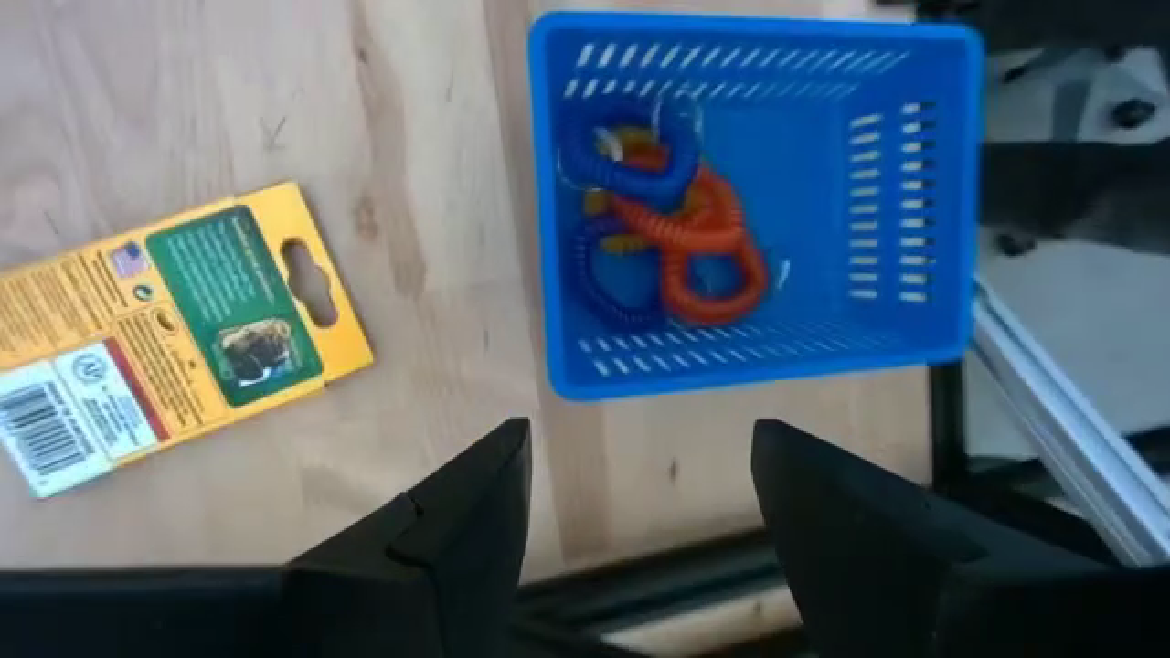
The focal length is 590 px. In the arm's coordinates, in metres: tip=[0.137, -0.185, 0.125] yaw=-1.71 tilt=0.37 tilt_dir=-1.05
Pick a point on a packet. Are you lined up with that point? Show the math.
Packet: pixel (174, 329)
Going straight down, the gripper lands at: (552, 367)
Offset right in the picture ≈ -0.118 m
Offset up in the picture ≈ 0.011 m
Picture right, in the arm's axes = (cos(yaw), sin(yaw)) = (cos(-1.71), sin(-1.71)) = (-0.139, -0.990)
Picture up, in the arm's axes = (-sin(yaw), cos(yaw)) = (0.990, -0.139)
Move = offset right × picture right + offset up × picture up = -0.118 × (-0.139, -0.990) + 0.011 × (0.990, -0.139) = (0.027, 0.115) m
Target = tip + move = (0.137, -0.185) + (0.027, 0.115) = (0.164, -0.070) m
Distance to move = √(0.027² + 0.115²) = 0.118 m
Lined up (within 0.02 m)? 0.118 ≥ 0.02, so no
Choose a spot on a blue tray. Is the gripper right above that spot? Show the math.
Blue tray: pixel (914, 220)
Going straight down, the gripper lands at: (552, 367)
Offset right in the picture ≈ 0.149 m
Offset up in the picture ≈ 0.048 m
Picture right, in the arm's axes = (cos(yaw), sin(yaw)) = (cos(-1.71), sin(-1.71)) = (-0.139, -0.990)
Picture up, in the arm's axes = (-sin(yaw), cos(yaw)) = (0.990, -0.139)
Move = offset right × picture right + offset up × picture up = 0.149 × (-0.139, -0.990) + 0.048 × (0.990, -0.139) = (0.027, -0.154) m
Target = tip + move = (0.137, -0.185) + (0.027, -0.154) = (0.164, -0.339) m
Distance to move = √(0.027² + (-0.154)²) = 0.156 m
Lined up (within 0.02 m)? 0.156 ≥ 0.02, so no
